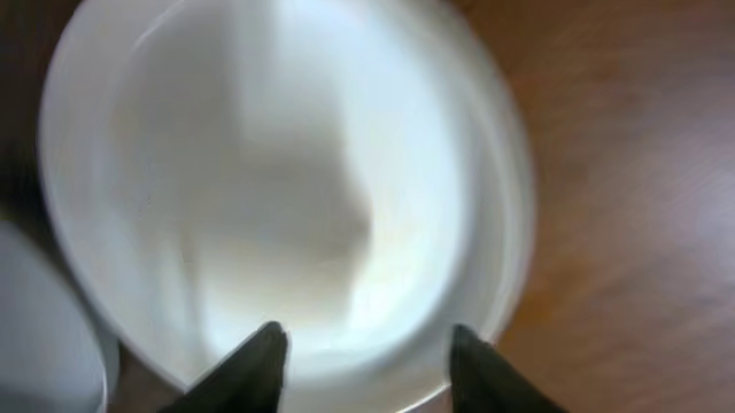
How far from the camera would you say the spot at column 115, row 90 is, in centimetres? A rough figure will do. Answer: 15 centimetres
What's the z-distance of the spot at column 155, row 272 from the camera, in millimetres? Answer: 176 millimetres
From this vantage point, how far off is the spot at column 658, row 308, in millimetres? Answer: 129 millimetres
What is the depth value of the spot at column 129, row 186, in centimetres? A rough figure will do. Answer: 17 centimetres
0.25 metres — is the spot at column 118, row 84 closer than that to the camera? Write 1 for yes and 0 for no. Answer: 1
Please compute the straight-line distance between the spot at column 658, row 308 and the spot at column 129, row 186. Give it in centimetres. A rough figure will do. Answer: 22 centimetres
